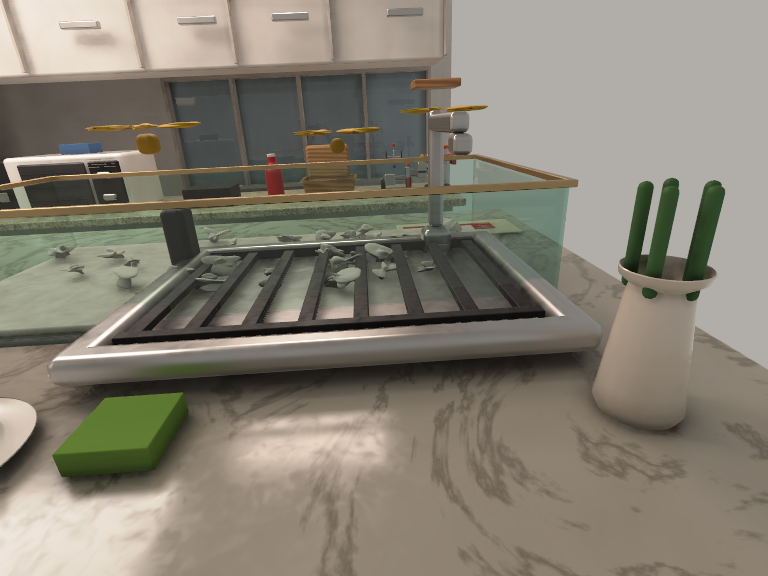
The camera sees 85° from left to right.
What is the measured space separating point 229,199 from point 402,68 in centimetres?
339.3

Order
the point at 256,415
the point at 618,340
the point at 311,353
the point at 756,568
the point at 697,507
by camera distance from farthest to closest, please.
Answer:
the point at 311,353 → the point at 256,415 → the point at 618,340 → the point at 697,507 → the point at 756,568

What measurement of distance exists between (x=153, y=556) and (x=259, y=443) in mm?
160

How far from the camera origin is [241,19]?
253.4cm

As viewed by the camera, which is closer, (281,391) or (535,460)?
(535,460)

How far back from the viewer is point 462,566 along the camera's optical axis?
14.76 inches

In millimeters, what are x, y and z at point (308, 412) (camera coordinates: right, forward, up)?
(-107, 587, -176)

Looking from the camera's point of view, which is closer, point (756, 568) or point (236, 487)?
point (756, 568)

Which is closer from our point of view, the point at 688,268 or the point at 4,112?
the point at 688,268

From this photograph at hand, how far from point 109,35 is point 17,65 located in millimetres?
612

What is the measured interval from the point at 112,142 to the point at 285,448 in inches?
171.01

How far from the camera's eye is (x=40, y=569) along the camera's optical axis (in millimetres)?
390

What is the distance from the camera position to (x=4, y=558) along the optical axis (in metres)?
0.402

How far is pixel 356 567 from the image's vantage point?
37.8cm

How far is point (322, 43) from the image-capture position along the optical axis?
260.4cm

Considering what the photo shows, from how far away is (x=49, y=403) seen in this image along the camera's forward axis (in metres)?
0.635

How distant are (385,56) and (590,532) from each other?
9.297 feet

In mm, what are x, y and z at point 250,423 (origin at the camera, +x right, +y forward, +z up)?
(-184, 571, -186)

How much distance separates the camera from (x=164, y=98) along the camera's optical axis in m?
3.593

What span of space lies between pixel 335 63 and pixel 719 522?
9.426 ft

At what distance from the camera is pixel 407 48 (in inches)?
103.90

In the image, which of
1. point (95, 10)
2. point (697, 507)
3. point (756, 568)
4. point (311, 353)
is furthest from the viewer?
point (95, 10)

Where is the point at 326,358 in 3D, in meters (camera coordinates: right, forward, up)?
(-0.087, 0.631, -0.107)
